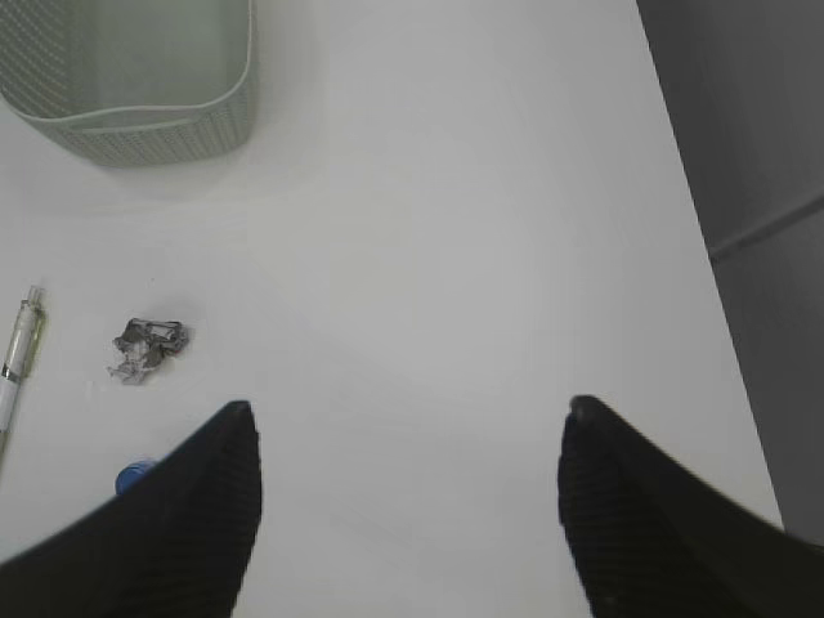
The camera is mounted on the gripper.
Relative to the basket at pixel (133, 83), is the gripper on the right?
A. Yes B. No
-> A
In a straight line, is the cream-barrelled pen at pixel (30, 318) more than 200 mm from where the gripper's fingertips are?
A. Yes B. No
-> A
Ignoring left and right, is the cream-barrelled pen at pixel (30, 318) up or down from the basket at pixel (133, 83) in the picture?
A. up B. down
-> B
